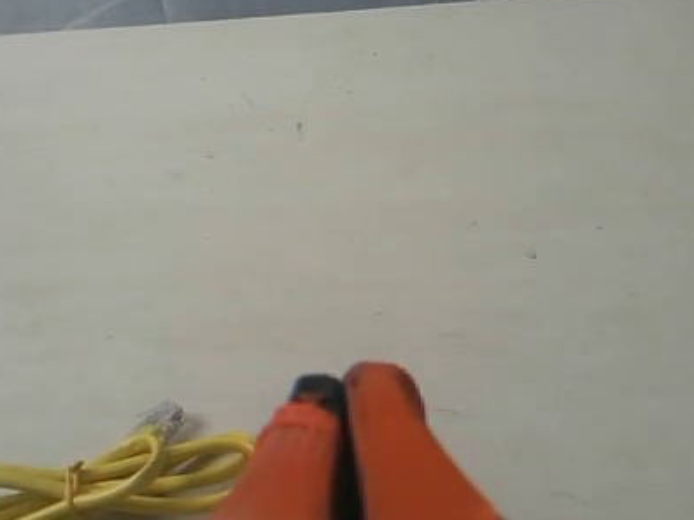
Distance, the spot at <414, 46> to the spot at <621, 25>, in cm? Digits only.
14.5
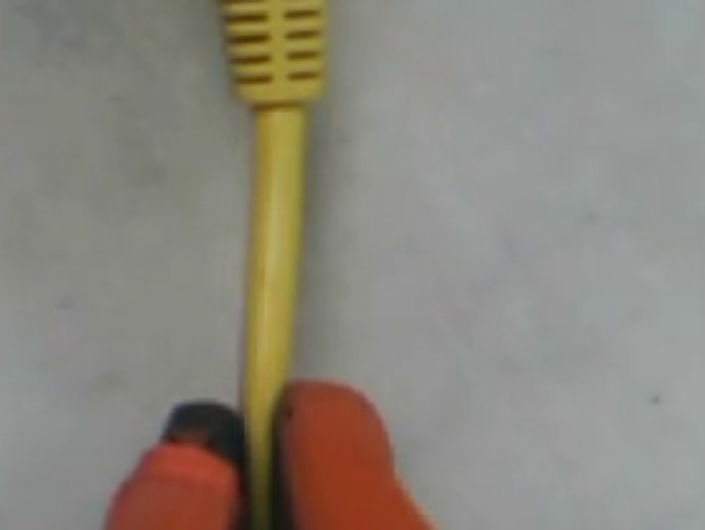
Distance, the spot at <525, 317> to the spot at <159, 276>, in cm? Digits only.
4.3
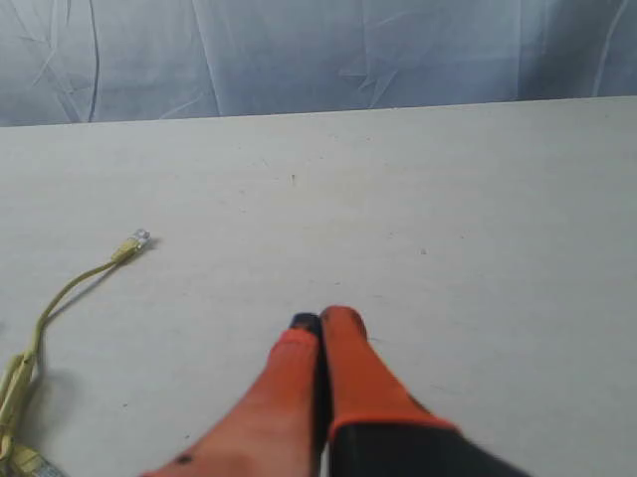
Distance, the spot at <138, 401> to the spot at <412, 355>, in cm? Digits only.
17.7
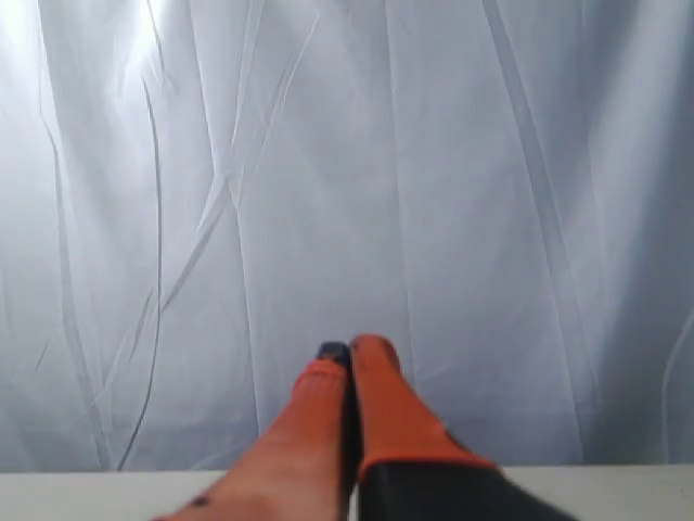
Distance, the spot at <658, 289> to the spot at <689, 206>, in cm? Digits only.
11.7
